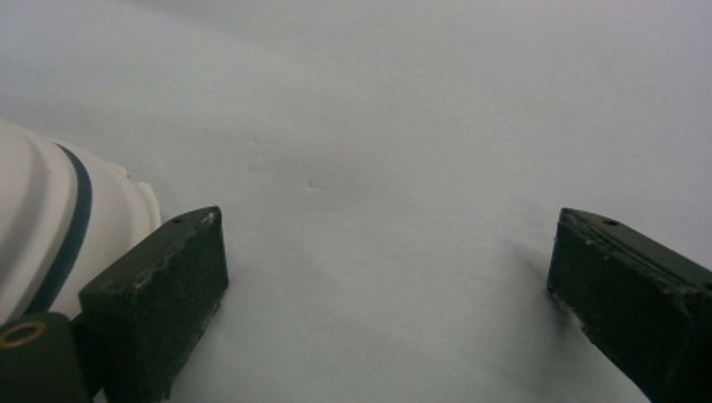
Give the depth of the spot at [340, 277] relative to the camera.
[A] 2.8 cm
[B] 10.1 cm
[C] 1.5 cm
[D] 5.3 cm
[B] 10.1 cm
How distant is the spot at [353, 277] from the spot at [17, 254]?
[A] 7.2 cm
[B] 10.9 cm
[A] 7.2 cm
Can you tell if the spot at [252, 93] is more than 32 cm away from the camera?
[A] Yes
[B] No
[B] No
Is the spot at [615, 76] more distant from the camera than 30 cm?
[A] Yes
[B] No
[B] No
please estimate depth for the spot at [259, 324]
[A] 14.5 cm
[B] 9.5 cm
[B] 9.5 cm
Between the spot at [353, 277] and the spot at [17, 254], which is at greater depth?
[A] the spot at [17, 254]
[B] the spot at [353, 277]
[B] the spot at [353, 277]
Estimate how far from the lens the spot at [59, 251] is.
[A] 18.9 cm
[B] 11.8 cm
[C] 4.7 cm
[D] 7.4 cm
[D] 7.4 cm
